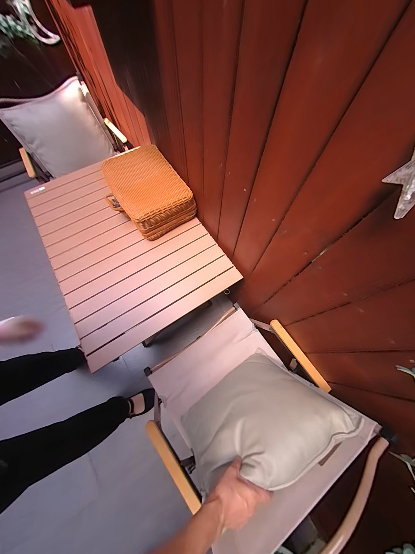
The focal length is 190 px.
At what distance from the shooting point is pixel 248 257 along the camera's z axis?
0.651m

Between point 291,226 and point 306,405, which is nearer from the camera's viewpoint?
point 291,226

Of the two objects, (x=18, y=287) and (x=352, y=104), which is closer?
(x=352, y=104)

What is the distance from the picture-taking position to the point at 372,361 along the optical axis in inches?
16.23

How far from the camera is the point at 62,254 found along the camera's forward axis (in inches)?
29.41

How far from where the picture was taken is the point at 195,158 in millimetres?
600

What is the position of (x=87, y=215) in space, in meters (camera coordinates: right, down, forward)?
(-0.514, -0.261, 0.815)

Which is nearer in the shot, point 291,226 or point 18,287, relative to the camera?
point 291,226

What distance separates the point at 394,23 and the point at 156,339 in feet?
3.877

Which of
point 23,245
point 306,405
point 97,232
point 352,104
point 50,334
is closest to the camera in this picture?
point 352,104

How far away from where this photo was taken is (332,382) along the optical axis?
608 millimetres

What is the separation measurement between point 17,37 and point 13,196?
2.601 feet

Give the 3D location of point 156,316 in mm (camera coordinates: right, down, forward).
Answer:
(-177, 137, 659)

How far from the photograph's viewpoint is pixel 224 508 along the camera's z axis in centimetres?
36.0

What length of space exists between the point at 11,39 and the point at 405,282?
1.648 metres

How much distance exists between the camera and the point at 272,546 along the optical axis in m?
0.393

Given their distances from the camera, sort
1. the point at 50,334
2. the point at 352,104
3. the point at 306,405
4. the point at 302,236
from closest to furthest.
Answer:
1. the point at 352,104
2. the point at 302,236
3. the point at 306,405
4. the point at 50,334

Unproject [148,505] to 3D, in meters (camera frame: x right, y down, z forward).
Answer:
(-0.261, 1.011, 0.843)

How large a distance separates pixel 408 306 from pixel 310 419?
0.334m

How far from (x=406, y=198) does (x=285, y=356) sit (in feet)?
2.722

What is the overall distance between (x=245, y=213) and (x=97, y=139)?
1040 millimetres

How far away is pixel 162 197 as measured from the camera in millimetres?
701

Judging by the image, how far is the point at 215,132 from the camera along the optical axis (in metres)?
0.464
